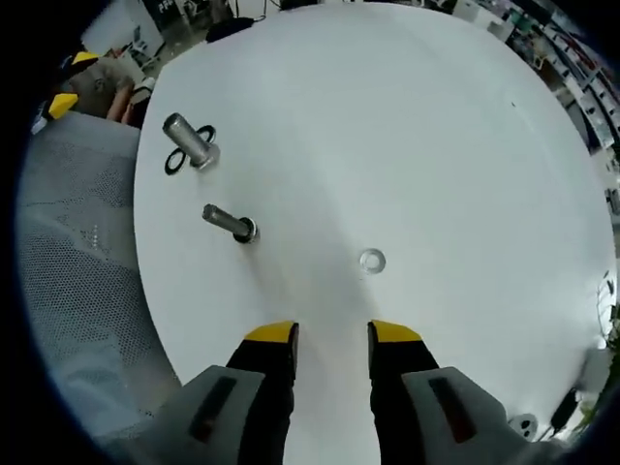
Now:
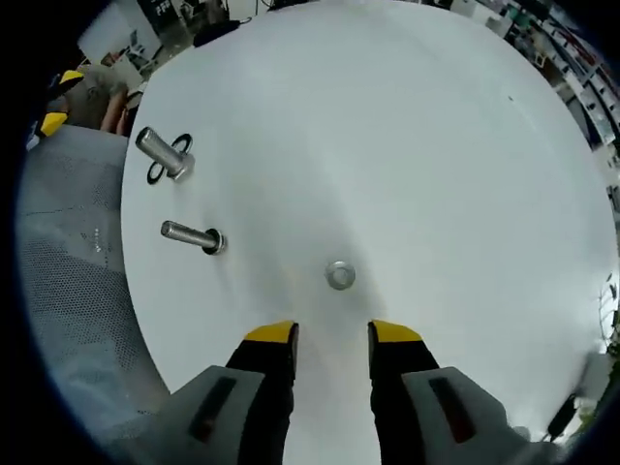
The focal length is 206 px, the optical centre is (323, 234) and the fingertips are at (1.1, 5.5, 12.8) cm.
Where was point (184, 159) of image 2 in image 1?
[210, 149]
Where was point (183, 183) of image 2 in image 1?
[208, 173]
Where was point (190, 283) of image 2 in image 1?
[216, 274]
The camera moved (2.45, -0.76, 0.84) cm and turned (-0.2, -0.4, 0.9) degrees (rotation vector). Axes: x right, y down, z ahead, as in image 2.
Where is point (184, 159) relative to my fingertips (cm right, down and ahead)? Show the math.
Same point in image 1: (210, 149)
Lens distortion: too large to triangulate
Depth ≈ 15.2 cm
Right of the camera ≈ -13.1 cm
Down from the camera ≈ -7.0 cm
From the fingertips = (right, down, depth) - fingertips = (-13.1, -7.0, 15.2) - (1.1, 5.5, 12.8) = (-14.2, -12.5, 2.4) cm
Between the fingers? no
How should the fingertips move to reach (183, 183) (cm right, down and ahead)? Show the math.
Same point in image 1: (208, 173)
Lens distortion: too large to triangulate
Depth ≈ 16.1 cm
Right of the camera ≈ -13.5 cm
Down from the camera ≈ -4.9 cm
From the fingertips = (right, down, depth) - fingertips = (-13.5, -4.9, 16.1) - (1.1, 5.5, 12.8) = (-14.6, -10.4, 3.3) cm
Between the fingers? no
